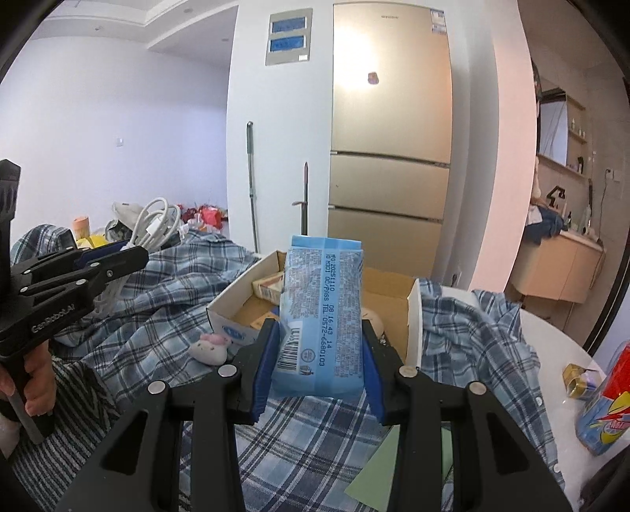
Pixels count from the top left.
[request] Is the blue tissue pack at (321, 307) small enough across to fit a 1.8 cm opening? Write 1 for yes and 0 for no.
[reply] 0
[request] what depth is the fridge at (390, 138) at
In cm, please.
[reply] 87.2
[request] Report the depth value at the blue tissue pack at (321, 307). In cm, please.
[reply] 10.7
